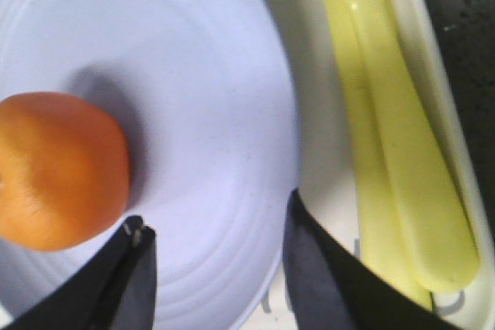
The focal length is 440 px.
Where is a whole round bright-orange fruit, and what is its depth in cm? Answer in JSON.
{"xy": [49, 165], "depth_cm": 17.2}
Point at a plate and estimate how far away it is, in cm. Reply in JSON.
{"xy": [142, 20], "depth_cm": 21.7}
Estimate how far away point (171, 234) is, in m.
0.218
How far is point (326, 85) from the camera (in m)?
0.173
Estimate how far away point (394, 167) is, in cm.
15.4
